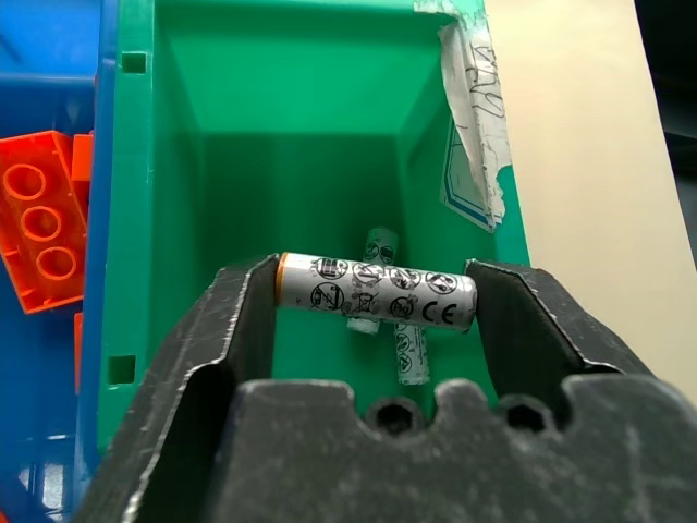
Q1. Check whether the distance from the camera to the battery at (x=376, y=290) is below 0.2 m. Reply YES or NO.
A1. YES

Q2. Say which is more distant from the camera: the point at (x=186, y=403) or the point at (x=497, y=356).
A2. The point at (x=497, y=356)

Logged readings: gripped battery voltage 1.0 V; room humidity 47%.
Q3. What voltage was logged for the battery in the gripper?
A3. The logged voltage of the gripped battery is 1.0 V.

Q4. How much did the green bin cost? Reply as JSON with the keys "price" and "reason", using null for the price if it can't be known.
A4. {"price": null, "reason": "The photo does not show what the green bin cost."}

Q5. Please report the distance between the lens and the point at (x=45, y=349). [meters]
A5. 0.180 m

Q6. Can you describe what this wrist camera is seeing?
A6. A dark gripper is holding a silver battery between its two jaws above a green plastic bin, and more batteries lie inside the bin. To the left is a blue bin with orange-red toy bricks, and to the right is a pale, plain surface. Torn tape with handwriting on it is stuck to the green bin's edge.

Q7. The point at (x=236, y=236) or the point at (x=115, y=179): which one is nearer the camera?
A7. The point at (x=115, y=179)

